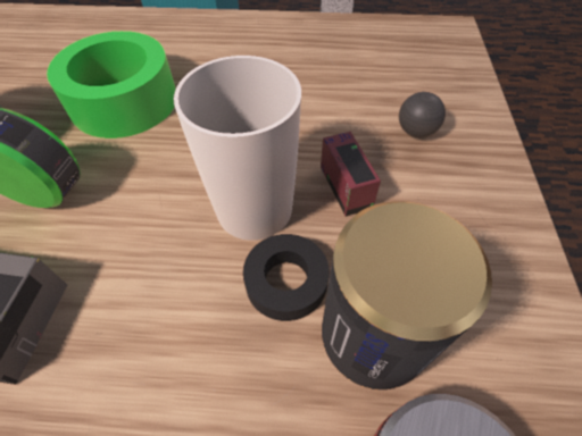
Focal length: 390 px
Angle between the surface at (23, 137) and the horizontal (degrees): 40
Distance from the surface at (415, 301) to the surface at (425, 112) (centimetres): 23.3
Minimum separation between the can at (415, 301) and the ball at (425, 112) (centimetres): 15.7
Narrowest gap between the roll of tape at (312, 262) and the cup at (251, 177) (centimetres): 1.0
